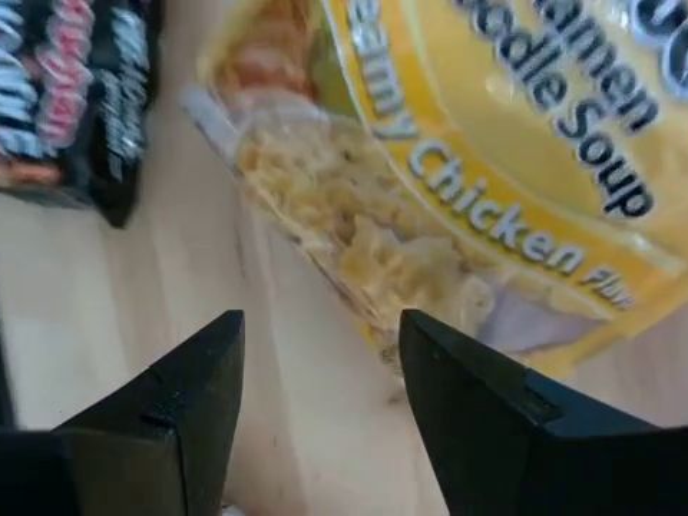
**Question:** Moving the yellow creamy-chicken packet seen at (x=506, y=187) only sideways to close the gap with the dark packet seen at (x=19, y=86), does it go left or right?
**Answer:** Left

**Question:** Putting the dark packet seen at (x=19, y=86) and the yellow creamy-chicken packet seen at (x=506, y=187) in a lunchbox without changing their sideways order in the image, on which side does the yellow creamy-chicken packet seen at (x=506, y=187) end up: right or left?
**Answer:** Right

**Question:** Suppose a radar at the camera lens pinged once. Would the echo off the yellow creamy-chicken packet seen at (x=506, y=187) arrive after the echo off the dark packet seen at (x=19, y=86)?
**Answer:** No

